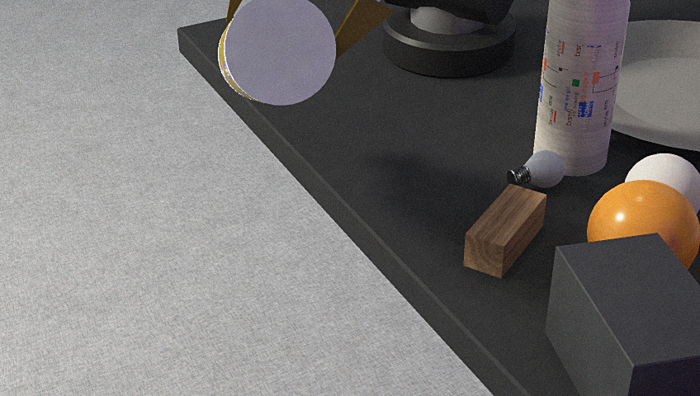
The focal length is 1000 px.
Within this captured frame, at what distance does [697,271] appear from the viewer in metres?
0.705

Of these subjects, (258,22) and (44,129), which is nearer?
(258,22)

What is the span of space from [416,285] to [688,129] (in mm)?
315

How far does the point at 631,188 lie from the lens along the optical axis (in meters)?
0.663

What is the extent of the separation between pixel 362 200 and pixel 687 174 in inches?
9.50

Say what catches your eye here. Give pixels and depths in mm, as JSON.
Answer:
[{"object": "bottle", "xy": [277, 51], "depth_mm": 606}, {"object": "bulb", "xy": [539, 171], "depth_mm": 777}, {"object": "block", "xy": [504, 230], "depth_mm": 700}]

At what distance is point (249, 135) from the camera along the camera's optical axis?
7.994 ft

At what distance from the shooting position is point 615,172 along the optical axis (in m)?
0.813

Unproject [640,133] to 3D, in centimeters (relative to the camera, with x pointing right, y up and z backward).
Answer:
(24.1, 5.4, -83.3)

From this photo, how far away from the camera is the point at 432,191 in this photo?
0.793 meters

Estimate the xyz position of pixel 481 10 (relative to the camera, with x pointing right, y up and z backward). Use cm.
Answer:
(12.0, 17.1, -91.3)

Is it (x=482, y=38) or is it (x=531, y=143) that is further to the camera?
(x=482, y=38)

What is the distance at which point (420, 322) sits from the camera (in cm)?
185.8

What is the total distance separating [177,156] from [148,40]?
674 millimetres

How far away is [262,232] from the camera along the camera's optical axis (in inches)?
82.72

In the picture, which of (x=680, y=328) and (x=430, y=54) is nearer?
(x=680, y=328)

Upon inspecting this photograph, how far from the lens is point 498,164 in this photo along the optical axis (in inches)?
32.50

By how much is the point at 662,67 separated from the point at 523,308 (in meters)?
0.396
